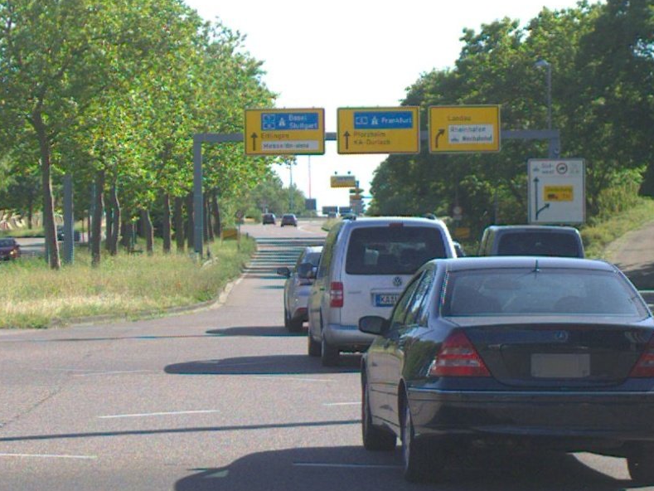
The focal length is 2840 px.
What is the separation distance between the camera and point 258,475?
1843 centimetres

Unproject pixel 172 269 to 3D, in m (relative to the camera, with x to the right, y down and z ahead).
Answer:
(-3.59, 0.56, 66.29)

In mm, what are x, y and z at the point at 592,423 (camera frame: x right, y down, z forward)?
(1538, 1027, 16580)

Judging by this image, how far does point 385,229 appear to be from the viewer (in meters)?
34.1

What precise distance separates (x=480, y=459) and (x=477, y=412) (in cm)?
58

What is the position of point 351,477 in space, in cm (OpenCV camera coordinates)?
(16, 149, 1844)

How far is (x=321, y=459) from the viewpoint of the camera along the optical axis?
65.1 ft

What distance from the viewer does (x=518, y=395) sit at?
16.6 meters

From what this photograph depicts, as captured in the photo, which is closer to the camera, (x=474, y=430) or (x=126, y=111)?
(x=474, y=430)

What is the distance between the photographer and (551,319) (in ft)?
55.7

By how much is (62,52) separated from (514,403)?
63.0 meters

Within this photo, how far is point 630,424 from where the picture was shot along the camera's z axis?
16.6 meters

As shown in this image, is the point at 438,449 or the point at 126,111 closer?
the point at 438,449

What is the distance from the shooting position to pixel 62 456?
19719 mm

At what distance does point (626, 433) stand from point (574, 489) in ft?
3.38

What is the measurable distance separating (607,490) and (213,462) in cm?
310

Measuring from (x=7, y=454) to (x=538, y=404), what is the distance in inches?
195

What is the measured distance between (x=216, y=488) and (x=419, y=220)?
1669 centimetres

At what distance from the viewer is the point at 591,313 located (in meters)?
17.1

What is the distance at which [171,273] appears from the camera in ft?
198
